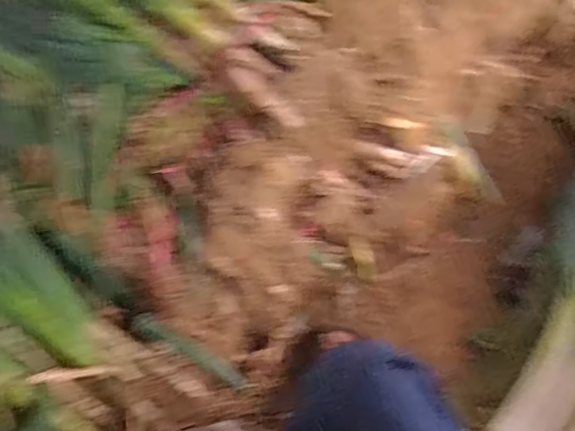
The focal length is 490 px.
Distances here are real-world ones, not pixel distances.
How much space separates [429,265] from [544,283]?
233 millimetres

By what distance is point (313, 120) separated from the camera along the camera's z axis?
0.798m

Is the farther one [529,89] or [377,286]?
[529,89]

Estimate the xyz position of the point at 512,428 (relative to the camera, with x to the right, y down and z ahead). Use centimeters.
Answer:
(35.2, 33.4, 76.7)

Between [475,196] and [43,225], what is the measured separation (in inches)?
32.79

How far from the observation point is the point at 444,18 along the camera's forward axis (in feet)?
3.221

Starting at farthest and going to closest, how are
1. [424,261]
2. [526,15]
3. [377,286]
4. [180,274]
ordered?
[526,15], [424,261], [377,286], [180,274]

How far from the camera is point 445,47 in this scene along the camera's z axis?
1.009 meters

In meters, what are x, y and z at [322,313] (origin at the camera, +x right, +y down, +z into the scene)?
(0.068, 0.192, 0.955)

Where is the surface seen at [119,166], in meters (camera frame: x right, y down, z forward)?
(-0.285, -0.083, 0.834)

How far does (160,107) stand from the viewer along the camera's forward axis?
816 mm

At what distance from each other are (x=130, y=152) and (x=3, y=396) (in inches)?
16.20

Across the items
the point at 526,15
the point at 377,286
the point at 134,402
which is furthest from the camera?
the point at 526,15

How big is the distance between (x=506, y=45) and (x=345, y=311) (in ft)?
3.019

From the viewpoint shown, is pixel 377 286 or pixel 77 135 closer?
pixel 77 135

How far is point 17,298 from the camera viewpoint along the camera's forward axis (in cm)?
78.6

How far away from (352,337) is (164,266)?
0.357 m

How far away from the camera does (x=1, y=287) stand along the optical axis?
30.88 inches

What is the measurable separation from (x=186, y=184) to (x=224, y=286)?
187mm

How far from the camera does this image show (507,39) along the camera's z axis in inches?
53.32

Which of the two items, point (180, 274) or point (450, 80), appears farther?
point (450, 80)

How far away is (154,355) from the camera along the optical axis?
32.37 inches

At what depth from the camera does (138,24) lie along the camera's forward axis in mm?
797
